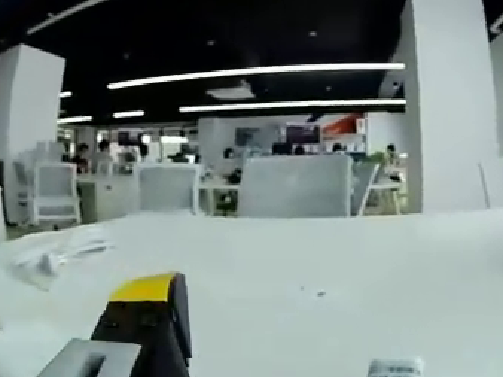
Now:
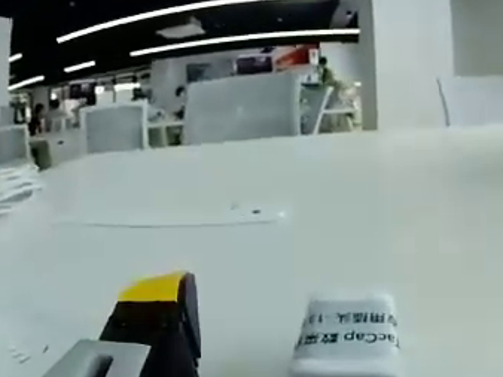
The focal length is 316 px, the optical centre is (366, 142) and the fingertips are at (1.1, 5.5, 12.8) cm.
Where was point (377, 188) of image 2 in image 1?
[418, 275]
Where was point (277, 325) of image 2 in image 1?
[340, 371]
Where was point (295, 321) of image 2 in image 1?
[360, 370]
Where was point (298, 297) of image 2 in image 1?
[356, 356]
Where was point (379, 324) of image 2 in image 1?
[410, 373]
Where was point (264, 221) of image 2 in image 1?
[323, 300]
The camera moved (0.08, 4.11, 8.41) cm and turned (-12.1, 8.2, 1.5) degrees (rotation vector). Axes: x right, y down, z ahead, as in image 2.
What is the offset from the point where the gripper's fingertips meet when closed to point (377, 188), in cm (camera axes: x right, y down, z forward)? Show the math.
In image 1: (418, 275)
Lens distortion: too large to triangulate
Depth: about 37.3 cm
Right of the camera = (x - centre x) * depth / focal length = (377 - 366) * 37.3 / 316 = 1.3 cm
Down from the camera = (y - centre y) * depth / focal length = (188 - 142) * 37.3 / 316 = 5.4 cm
Offset = (right, down, depth) - fingertips = (1.3, 5.4, 37.3) - (1.1, 5.5, 12.8) = (0.2, -0.1, 24.5) cm
Between the fingers? no
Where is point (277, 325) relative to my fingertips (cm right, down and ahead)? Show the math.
In image 1: (340, 371)
Lens distortion: too large to triangulate
Depth: about 14.1 cm
Right of the camera: about -4.7 cm
Down from the camera: about 9.6 cm
Offset = (right, down, depth) - fingertips = (-4.7, 9.6, 14.1) - (1.1, 5.5, 12.8) = (-5.8, 4.1, 1.3) cm
Between the fingers? no
